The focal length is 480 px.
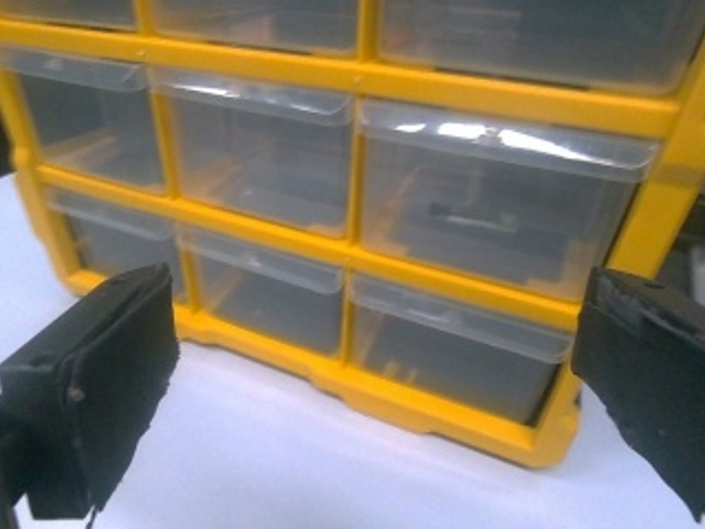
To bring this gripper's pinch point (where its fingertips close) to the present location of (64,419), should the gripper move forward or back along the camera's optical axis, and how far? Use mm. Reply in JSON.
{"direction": "back", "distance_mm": 53}

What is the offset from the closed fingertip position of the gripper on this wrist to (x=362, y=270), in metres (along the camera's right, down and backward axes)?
(0.003, -0.003, -0.148)

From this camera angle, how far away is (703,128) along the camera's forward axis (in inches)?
6.63

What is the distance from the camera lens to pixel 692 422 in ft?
0.23

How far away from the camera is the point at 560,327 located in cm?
23.1

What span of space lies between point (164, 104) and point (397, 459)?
0.25 m

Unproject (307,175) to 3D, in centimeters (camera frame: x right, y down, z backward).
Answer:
(-2.4, -4.7, -25.2)

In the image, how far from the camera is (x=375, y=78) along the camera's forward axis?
206mm

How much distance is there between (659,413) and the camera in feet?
0.25

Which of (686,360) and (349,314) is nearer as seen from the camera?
(686,360)

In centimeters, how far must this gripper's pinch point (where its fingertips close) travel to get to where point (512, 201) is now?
12.7

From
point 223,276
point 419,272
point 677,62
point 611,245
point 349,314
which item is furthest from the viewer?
point 223,276

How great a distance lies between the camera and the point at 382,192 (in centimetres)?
23.8

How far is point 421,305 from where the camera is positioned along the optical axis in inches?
9.95

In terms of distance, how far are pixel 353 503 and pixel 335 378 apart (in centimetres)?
7.5

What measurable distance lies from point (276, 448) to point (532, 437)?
15.1 cm

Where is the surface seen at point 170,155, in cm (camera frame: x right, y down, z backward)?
(-10.8, -6.5, -27.9)

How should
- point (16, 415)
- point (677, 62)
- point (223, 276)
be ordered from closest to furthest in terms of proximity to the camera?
point (16, 415)
point (677, 62)
point (223, 276)

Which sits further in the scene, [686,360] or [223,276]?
[223,276]

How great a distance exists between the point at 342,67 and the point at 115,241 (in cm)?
23.2

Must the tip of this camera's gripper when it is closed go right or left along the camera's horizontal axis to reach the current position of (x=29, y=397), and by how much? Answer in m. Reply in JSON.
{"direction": "left", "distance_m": 0.043}

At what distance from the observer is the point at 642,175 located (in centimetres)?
18.2

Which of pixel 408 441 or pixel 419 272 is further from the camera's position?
pixel 408 441

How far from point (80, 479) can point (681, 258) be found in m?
1.91

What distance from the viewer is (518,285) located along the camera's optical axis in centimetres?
23.3

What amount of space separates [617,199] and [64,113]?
12.47 inches

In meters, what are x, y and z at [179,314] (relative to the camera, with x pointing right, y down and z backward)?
(-0.129, 0.037, -0.351)
